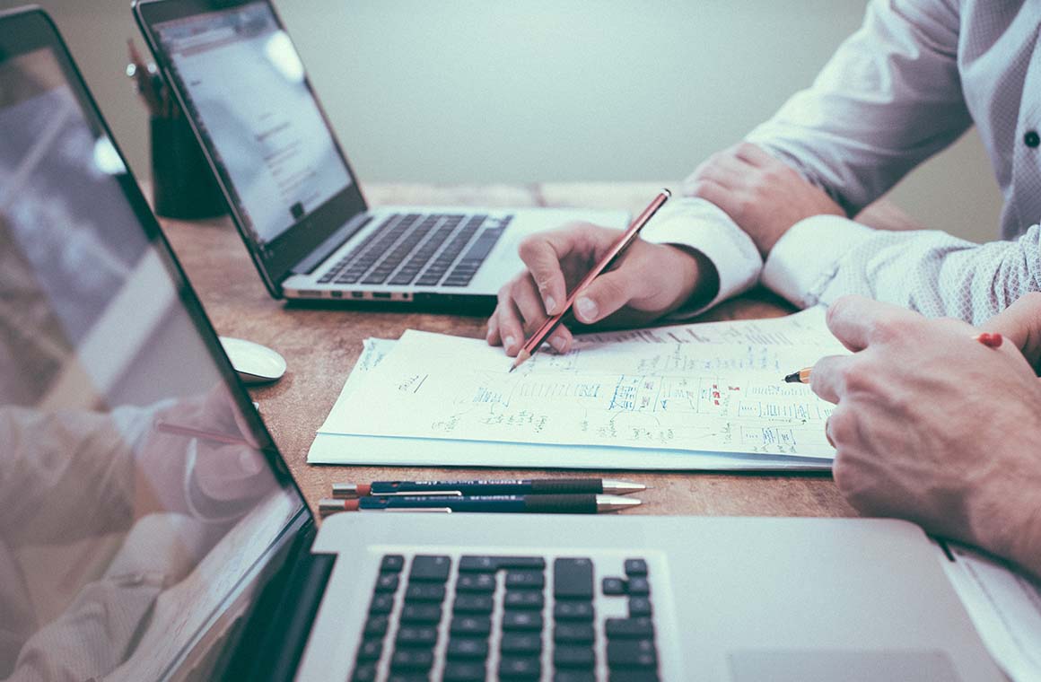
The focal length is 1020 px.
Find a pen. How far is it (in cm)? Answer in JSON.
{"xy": [484, 504], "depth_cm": 47.1}
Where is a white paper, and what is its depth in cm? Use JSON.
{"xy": [600, 393], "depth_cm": 56.0}
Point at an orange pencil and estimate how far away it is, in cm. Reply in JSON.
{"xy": [591, 275], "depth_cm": 62.9}
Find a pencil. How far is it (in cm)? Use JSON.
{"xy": [980, 337], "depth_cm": 47.7}
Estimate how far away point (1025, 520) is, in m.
0.431
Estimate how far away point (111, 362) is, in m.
0.389
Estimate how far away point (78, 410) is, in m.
0.374
